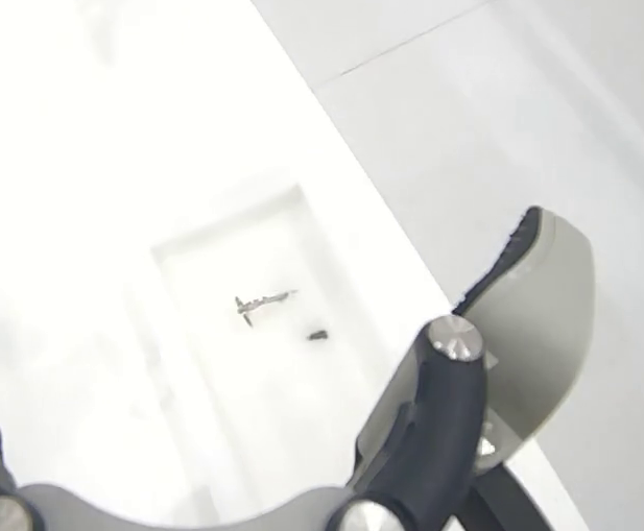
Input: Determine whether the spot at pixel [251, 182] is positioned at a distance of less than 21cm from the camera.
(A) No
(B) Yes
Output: A
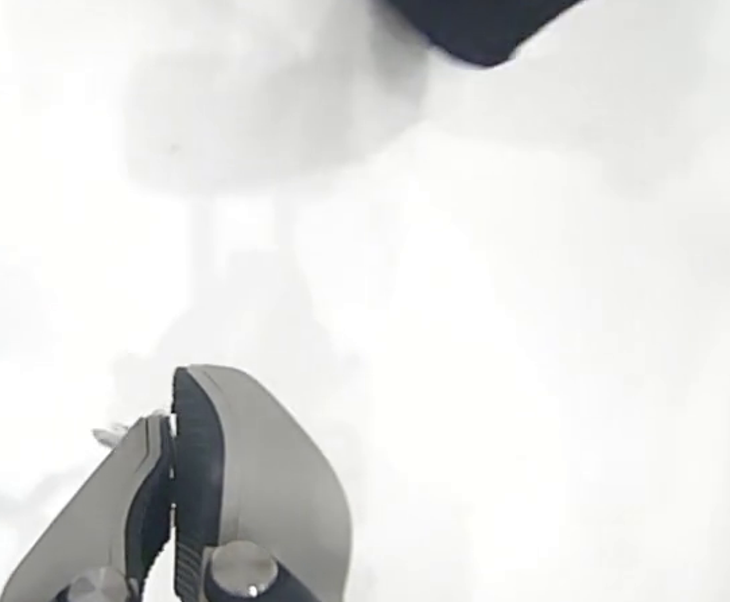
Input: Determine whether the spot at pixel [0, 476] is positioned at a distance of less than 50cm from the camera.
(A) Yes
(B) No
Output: A
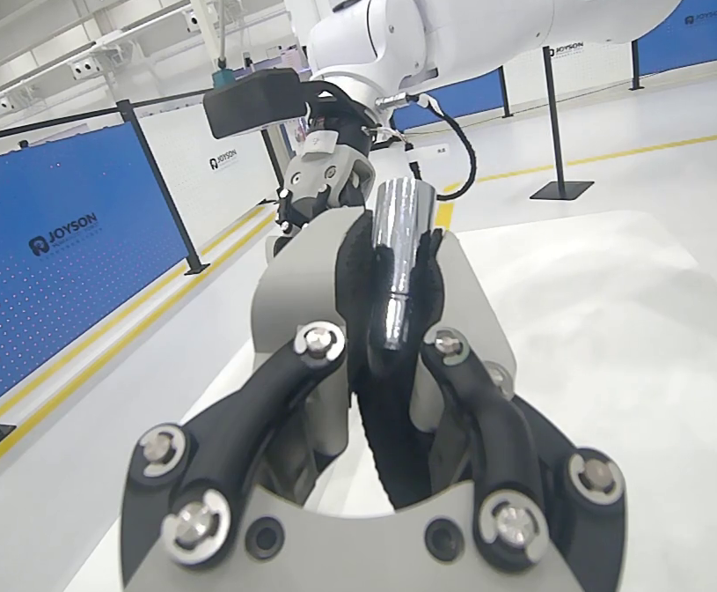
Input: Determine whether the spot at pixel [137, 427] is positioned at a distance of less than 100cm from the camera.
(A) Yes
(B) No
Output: B
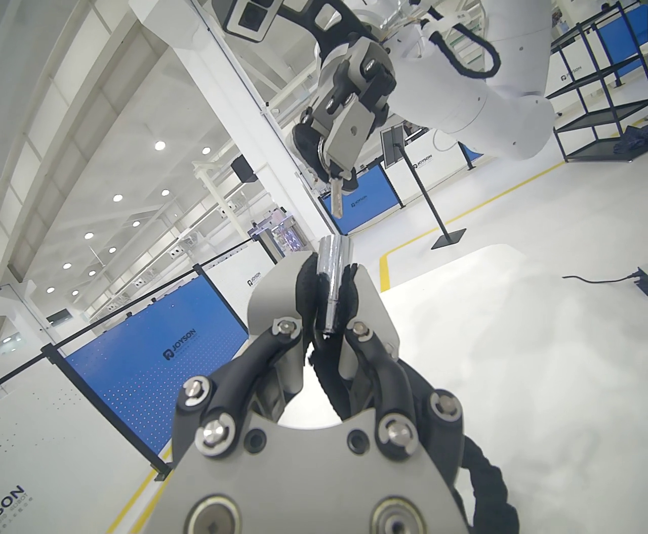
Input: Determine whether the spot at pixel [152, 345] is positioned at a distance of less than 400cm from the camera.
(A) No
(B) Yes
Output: B
